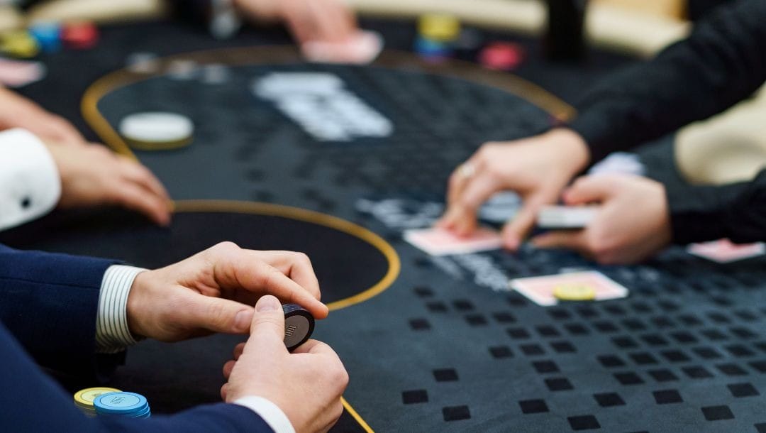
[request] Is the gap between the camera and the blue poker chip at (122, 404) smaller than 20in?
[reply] no
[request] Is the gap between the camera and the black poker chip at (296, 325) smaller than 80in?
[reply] yes
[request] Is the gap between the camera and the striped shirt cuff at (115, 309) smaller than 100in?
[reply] yes
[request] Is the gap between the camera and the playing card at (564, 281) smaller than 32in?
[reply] no
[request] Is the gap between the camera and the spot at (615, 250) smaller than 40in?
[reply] no
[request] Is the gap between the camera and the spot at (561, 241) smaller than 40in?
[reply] no
